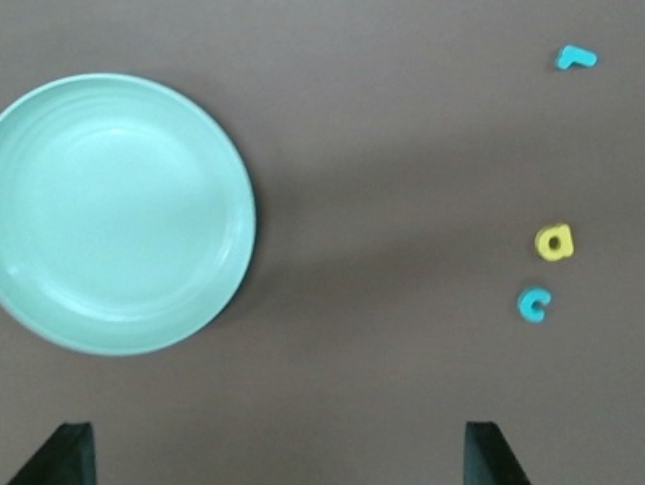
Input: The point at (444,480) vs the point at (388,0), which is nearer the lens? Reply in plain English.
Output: In this photo, of the point at (444,480) and the point at (388,0), the one closer to the camera is the point at (388,0).
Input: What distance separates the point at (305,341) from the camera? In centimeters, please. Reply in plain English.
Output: The point at (305,341) is at a depth of 48.6 cm.
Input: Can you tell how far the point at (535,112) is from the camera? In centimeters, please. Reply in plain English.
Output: The distance from the camera to the point at (535,112) is 44.6 cm.
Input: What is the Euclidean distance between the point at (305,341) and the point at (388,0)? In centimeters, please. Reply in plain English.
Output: The distance from the point at (305,341) to the point at (388,0) is 25.6 cm.
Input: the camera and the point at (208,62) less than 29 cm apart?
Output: no
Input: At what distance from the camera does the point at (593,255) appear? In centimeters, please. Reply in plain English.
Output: In camera coordinates, the point at (593,255) has a depth of 47.6 cm.
